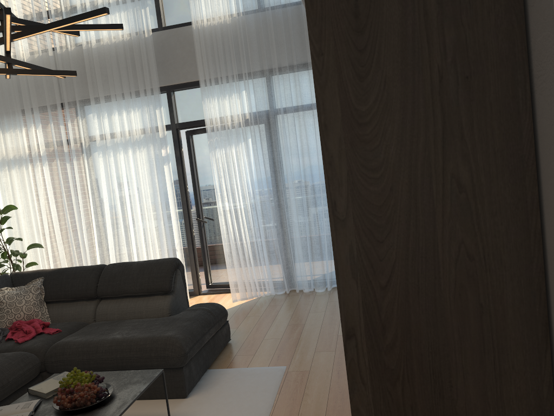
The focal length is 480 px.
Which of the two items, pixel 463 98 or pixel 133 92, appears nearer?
pixel 463 98

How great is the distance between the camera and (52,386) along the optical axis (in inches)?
102

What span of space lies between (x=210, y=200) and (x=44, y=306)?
2.39 m

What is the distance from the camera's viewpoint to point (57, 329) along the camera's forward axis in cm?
348

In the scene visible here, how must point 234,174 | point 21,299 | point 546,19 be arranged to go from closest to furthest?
point 546,19 < point 21,299 < point 234,174

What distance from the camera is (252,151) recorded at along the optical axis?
535 centimetres

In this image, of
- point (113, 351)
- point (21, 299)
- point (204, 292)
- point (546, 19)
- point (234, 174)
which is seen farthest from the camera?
point (204, 292)

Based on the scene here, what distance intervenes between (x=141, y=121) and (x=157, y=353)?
10.6 feet

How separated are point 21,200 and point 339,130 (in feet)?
19.5

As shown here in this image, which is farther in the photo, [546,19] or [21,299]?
[21,299]

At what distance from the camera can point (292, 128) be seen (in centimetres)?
513

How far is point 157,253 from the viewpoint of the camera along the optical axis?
18.3ft

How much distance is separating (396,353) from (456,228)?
0.23 meters

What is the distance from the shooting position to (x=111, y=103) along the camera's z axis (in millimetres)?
5522

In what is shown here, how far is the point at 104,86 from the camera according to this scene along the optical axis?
17.9ft

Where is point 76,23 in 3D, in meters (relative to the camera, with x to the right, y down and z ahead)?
(-0.89, -0.82, 2.13)

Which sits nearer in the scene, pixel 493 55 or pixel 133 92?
pixel 493 55

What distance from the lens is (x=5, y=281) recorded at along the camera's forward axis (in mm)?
4079

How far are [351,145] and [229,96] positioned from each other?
4.62 m

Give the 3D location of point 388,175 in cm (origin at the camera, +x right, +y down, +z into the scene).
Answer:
(18, -5, 77)

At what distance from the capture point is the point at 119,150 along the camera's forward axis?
552 cm

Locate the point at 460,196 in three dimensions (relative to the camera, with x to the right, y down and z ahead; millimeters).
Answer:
(286, -18, 750)

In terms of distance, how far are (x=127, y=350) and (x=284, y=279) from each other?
2.43 m
